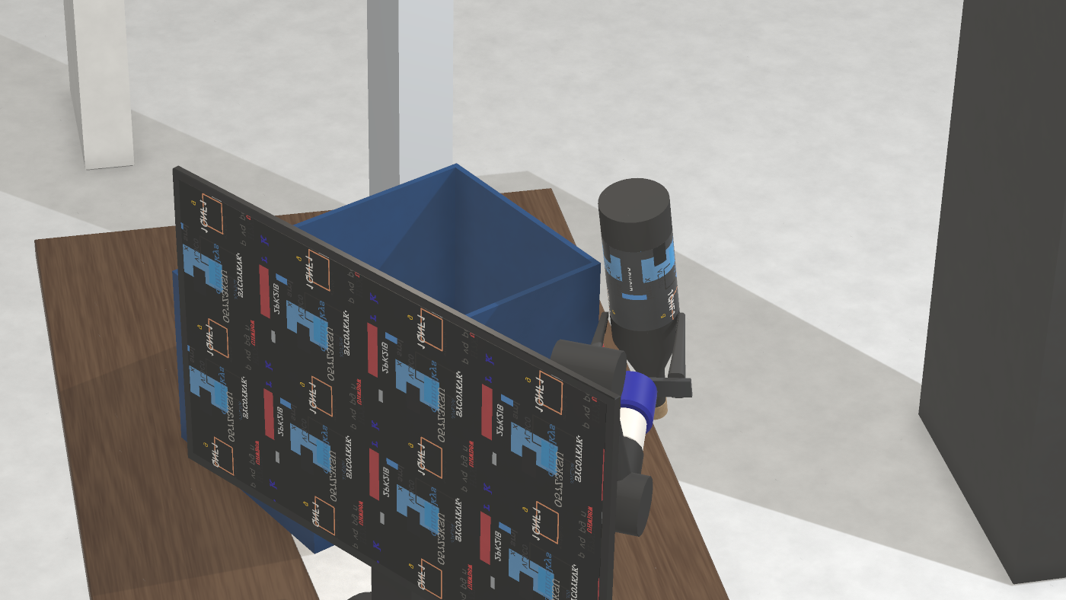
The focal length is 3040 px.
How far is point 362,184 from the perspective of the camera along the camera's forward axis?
18.029 ft

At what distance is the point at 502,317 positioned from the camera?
10.568 feet

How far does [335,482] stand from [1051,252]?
5.305 feet

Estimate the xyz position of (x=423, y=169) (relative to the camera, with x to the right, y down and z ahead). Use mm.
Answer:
(-177, -212, 4925)

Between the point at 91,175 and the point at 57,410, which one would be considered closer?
the point at 57,410

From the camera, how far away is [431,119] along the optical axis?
192.01 inches

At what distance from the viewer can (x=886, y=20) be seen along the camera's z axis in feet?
19.87

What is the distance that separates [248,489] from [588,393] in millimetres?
553

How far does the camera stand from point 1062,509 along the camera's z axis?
4504mm

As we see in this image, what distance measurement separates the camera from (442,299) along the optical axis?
11.579 ft

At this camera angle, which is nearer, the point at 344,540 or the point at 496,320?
the point at 344,540

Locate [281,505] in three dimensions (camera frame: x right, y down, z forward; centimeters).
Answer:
(-25.1, 20.6, 303.8)

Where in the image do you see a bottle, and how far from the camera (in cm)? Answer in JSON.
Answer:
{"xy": [640, 274], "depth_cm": 322.3}

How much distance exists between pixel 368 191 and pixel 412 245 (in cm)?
203.0

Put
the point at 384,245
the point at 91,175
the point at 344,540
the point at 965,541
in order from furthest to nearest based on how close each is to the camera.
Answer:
1. the point at 91,175
2. the point at 965,541
3. the point at 384,245
4. the point at 344,540

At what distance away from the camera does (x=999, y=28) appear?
4.37m

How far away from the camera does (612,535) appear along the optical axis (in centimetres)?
270.6

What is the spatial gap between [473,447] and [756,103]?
10.055 feet
